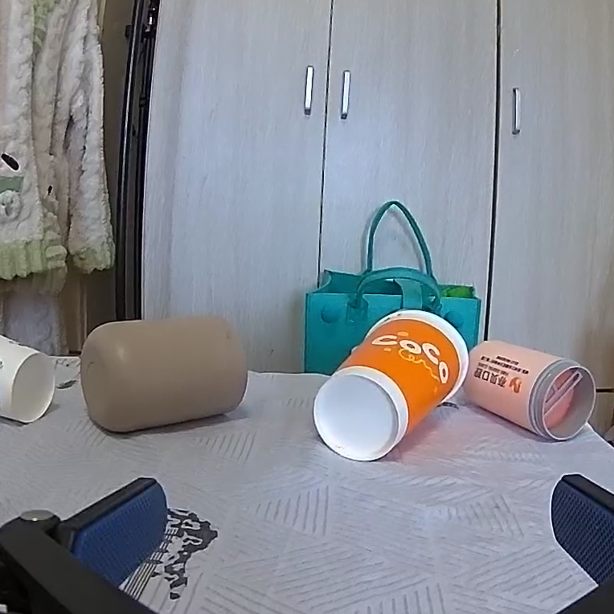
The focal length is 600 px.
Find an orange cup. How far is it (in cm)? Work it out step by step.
Position in the image: (395, 384)
Edges: (355, 348), (422, 421)
Size in pixels = sqrt((422 - 355)^2 + (421 - 348)^2) = 99 px
Physical size ≈ 6.6 cm
Distance = focal length * physical size / size in pixels = 600 * 6.6 / 99 = 40.0 cm
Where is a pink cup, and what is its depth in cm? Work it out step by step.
Position in the image: (530, 388)
Edges: (519, 427), (538, 351)
Size in pixels = sqrt((538 - 519)^2 + (427 - 351)^2) = 78 px
Physical size ≈ 5.9 cm
Distance = focal length * physical size / size in pixels = 600 * 5.9 / 78 = 45.4 cm
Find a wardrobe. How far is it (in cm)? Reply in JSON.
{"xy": [390, 108], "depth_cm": 110.6}
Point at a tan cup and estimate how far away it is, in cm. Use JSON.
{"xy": [162, 371], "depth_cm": 37.5}
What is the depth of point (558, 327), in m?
1.230
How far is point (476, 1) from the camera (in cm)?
107.8
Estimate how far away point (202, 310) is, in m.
1.137
